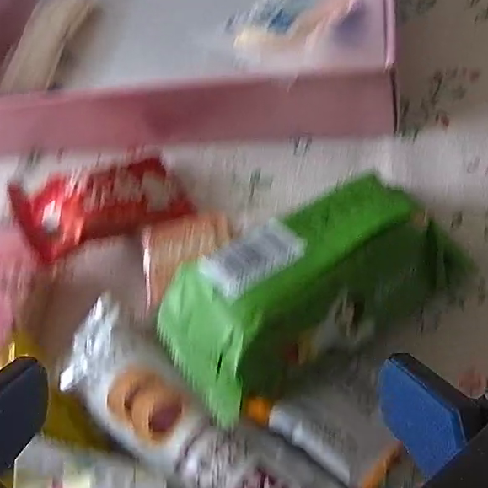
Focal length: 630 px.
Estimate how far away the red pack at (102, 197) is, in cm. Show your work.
Physical span: about 7.3 cm
Endpoints: (19, 226), (168, 175)
Span in the image = sqrt((168 - 19)^2 + (226 - 175)^2) = 157 px
Distance = focal length * physical span / span in the image = 630 * 7.3 / 157 = 29.3 cm
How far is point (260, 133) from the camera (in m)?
0.289
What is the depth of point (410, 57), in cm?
29.7
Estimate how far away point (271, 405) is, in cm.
20.2
